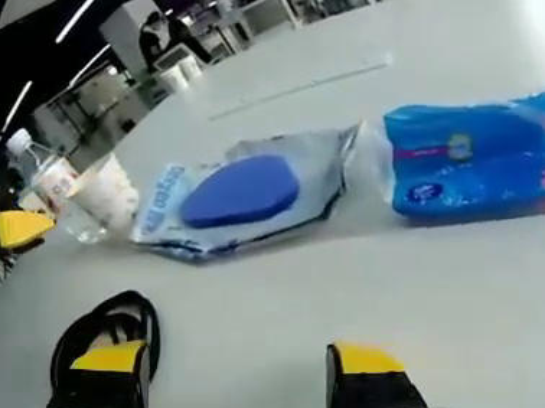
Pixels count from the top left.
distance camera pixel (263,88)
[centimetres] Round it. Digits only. 48
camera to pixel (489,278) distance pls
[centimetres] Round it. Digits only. 11
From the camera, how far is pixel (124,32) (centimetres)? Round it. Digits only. 399
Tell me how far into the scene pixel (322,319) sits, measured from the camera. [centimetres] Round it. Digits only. 14
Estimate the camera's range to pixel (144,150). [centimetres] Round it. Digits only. 56
